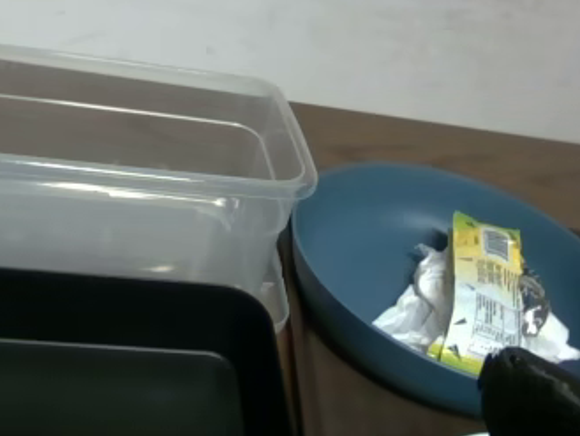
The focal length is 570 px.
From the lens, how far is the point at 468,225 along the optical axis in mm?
401

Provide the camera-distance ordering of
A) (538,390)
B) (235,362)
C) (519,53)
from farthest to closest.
(519,53), (235,362), (538,390)

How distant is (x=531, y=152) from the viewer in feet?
2.135

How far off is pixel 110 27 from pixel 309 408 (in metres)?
0.431

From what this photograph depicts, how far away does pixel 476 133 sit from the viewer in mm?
662

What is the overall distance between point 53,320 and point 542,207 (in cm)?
43.9

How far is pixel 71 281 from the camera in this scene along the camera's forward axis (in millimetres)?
282

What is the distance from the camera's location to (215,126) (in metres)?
0.389

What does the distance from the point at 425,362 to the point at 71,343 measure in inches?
7.10

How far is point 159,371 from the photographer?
0.971 ft

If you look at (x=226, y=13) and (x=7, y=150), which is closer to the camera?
(x=7, y=150)

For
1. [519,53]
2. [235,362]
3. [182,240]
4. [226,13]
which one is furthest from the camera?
[519,53]

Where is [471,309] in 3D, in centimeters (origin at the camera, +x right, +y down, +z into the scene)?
(9.8, 5.0, 33.4)

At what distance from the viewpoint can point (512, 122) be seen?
2.236 feet

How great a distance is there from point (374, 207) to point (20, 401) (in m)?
0.273

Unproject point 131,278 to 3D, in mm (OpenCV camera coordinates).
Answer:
(-82, 31, 289)

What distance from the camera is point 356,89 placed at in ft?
2.074

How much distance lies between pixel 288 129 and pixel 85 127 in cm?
14.9

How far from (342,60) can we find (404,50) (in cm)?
6.5

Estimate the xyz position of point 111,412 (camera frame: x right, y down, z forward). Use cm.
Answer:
(-8.5, 9.2, 26.9)

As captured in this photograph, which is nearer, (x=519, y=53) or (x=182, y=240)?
(x=182, y=240)

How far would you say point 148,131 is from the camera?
38.6 centimetres

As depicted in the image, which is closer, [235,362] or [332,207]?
[235,362]
